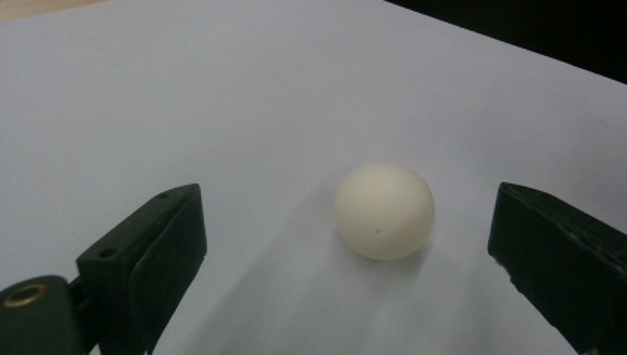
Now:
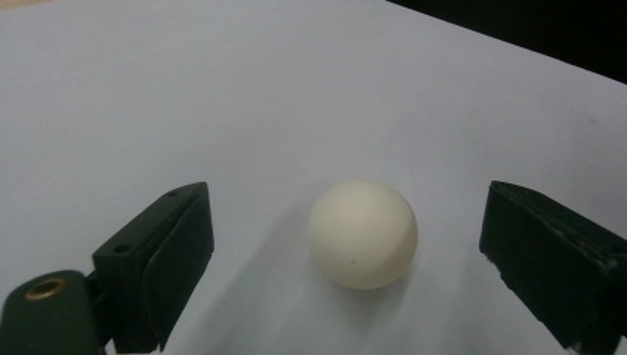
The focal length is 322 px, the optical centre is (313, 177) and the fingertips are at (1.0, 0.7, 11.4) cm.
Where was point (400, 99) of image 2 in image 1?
[411, 98]
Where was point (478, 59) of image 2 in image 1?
[485, 61]
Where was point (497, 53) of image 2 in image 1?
[502, 56]
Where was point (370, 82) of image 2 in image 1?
[382, 81]
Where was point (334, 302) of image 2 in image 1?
[356, 272]
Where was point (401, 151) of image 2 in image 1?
[416, 145]
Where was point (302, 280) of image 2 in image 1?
[326, 253]
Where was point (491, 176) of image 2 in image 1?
[501, 172]
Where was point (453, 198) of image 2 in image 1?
[466, 188]
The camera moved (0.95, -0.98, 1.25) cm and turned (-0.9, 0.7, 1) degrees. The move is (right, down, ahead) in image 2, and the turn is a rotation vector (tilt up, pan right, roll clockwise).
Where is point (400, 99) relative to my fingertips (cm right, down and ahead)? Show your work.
In image 1: (411, 98)
Lens distortion: small
Corrected for the turn = (411, 98) rotated by (0.9, -0.7, -1) degrees = (406, 91)
Shift in y = 91 - 99 = -8 px, too small to triangulate
Estimated depth ~ 22.1 cm
Right of the camera = (x - centre x) * depth / focal length = (400 - 313) * 22.1 / 322 = 6.0 cm
Down from the camera = (y - centre y) * depth / focal length = (99 - 177) * 22.1 / 322 = -5.4 cm
Offset = (right, down, depth) - fingertips = (6.0, -5.4, 22.1) - (1.0, 0.7, 11.4) = (5.0, -6.1, 10.7) cm
Between the fingers? no
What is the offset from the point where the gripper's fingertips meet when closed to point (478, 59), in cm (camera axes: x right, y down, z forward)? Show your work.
In image 1: (485, 61)
Lens distortion: small
Corrected for the turn = (485, 61) rotated by (0.9, -0.7, -1) degrees = (479, 53)
Shift in y = 53 - 59 = -6 px, too small to triangulate
Estimated depth ~ 27.5 cm
Right of the camera ~ 14.2 cm
Down from the camera ~ -10.2 cm
Offset = (right, down, depth) - fingertips = (14.2, -10.2, 27.5) - (1.0, 0.7, 11.4) = (13.2, -10.9, 16.1) cm
Between the fingers? no
